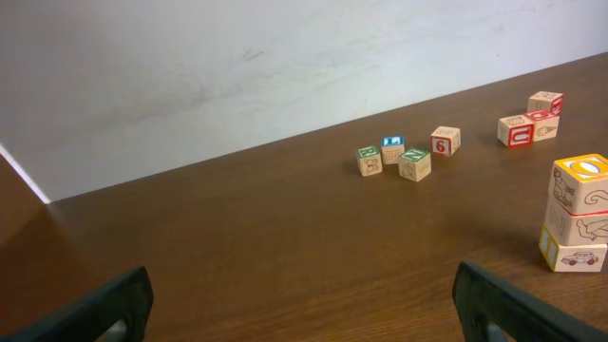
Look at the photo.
Prompt: L/R offset to the yellow-topped cube @ (580, 170) from the tips? I need it in cm. Reply in plain English.
Response: The sideways correction needed to align the end effector with the yellow-topped cube @ (580, 170) is 19.9 cm to the right.

Prompt: Tell me the along-axis distance from the gripper's tips to the yellow-topped cube @ (580, 170). I need it in cm. Reply in plain English.
Response: The approach depth from the fingertips to the yellow-topped cube @ (580, 170) is about 12.7 cm.

